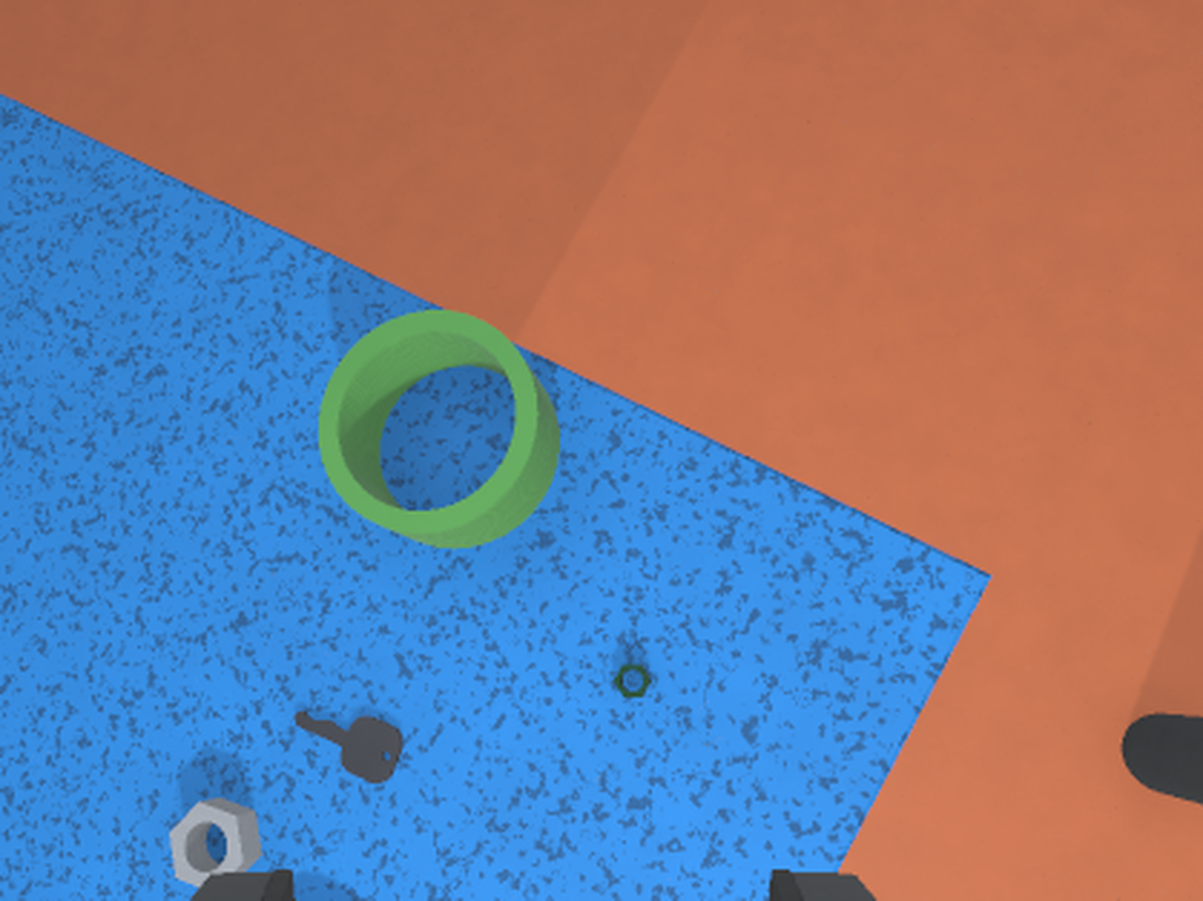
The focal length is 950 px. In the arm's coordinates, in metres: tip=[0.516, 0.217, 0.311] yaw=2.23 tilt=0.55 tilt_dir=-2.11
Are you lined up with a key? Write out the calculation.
Key: pixel (360, 744)
Going straight down, the gripper lands at: (689, 734)
Gap right in the picture: about -0.140 m
Gap up in the picture: about -0.006 m
Picture right, in the arm's axes = (cos(yaw), sin(yaw)) = (cos(2.23), sin(2.23)) = (-0.612, 0.790)
Picture up, in the arm's axes = (-sin(yaw), cos(yaw)) = (-0.790, -0.612)
Move = gap right * picture right + gap up * picture up = -0.140 * (-0.612, 0.790) + (-0.006) * (-0.790, -0.612) = (0.090, -0.107) m
New position = tip + move = (0.516, 0.217) + (0.090, -0.107) = (0.606, 0.110) m
Distance to move = sqrt(0.090^2 + (-0.107)^2) = 0.140 m
Lined up (within 0.02 m)? 0.140 >= 0.02, so no
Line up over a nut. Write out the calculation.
Nut: pixel (624, 690)
Going straight down, the gripper lands at: (689, 734)
Gap right in the picture: about -0.025 m
Gap up in the picture: about 0.017 m
Picture right, in the arm's axes = (cos(yaw), sin(yaw)) = (cos(2.23), sin(2.23)) = (-0.612, 0.790)
Picture up, in the arm's axes = (-sin(yaw), cos(yaw)) = (-0.790, -0.612)
Move = gap right * picture right + gap up * picture up = -0.025 * (-0.612, 0.790) + 0.017 * (-0.790, -0.612) = (0.002, -0.030) m
New position = tip + move = (0.516, 0.217) + (0.002, -0.030) = (0.518, 0.187) m
Distance to move = sqrt(0.002^2 + (-0.030)^2) = 0.030 m
Lined up already (within 0.02 m)? 0.030 >= 0.02, so no
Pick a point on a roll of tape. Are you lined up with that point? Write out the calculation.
Roll of tape: pixel (374, 400)
Going straight down, the gripper lands at: (689, 734)
Gap right in the picture: about -0.131 m
Gap up in the picture: about 0.143 m
Picture right, in the arm's axes = (cos(yaw), sin(yaw)) = (cos(2.23), sin(2.23)) = (-0.612, 0.790)
Picture up, in the arm's axes = (-sin(yaw), cos(yaw)) = (-0.790, -0.612)
Move = gap right * picture right + gap up * picture up = -0.131 * (-0.612, 0.790) + 0.143 * (-0.790, -0.612) = (-0.033, -0.191) m
New position = tip + move = (0.516, 0.217) + (-0.033, -0.191) = (0.483, 0.026) m
Distance to move = sqrt((-0.033)^2 + (-0.191)^2) = 0.194 m
Lined up (within 0.02 m)? 0.194 >= 0.02, so no
